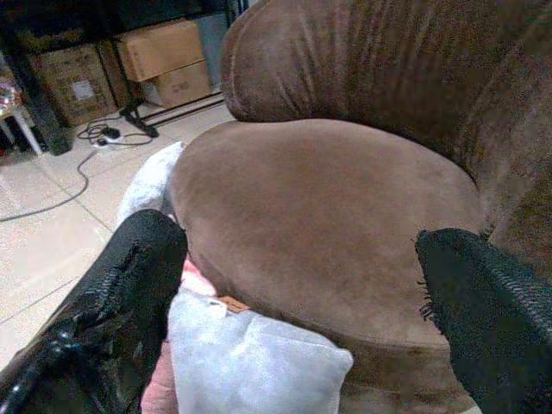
Operator: Roughly how far is the grey pillow at x=260, y=363 from the sofa seat at x=328, y=208 in the actual scene?
Robot: 247 millimetres
Operator: The sofa seat at x=328, y=208 vs the grey pillow at x=260, y=363: is the first one nearer the camera? Write 1 for yes and 0 for no.
Robot: 0
Operator: does pixel x=269, y=264 sit closer to the lens than pixel x=279, y=143 does
Write 1 for yes and 0 for no.
Robot: 1
Operator: When you look at this picture and think about how far things are from the camera, which would you say is nearer, pixel x=159, y=166 or pixel x=324, y=310?
Robot: It looks like pixel x=324, y=310 is nearer.
